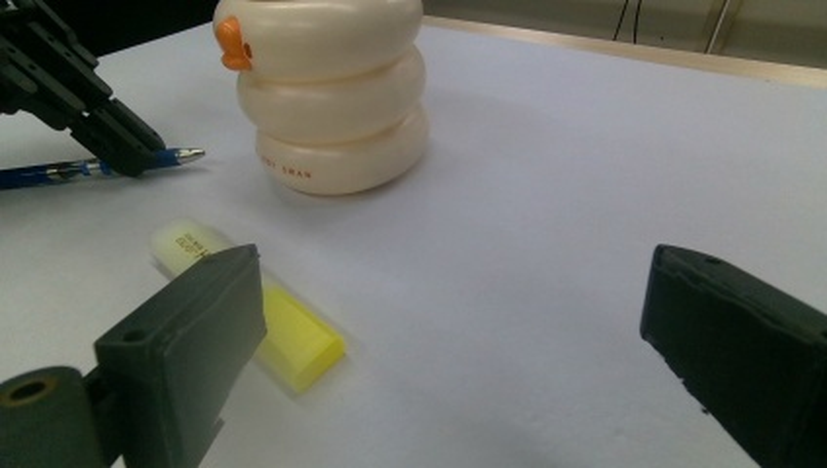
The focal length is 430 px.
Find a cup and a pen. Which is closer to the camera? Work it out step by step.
Cup: at (332, 88), depth ≈ 19.4 cm
Pen: at (59, 170), depth ≈ 25.8 cm
Comparison: 19.4 < 25.8
Closer: cup
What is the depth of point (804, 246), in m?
0.18
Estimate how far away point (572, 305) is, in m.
0.17
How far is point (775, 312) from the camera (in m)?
0.06
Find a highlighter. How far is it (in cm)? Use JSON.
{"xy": [283, 326], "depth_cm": 15.5}
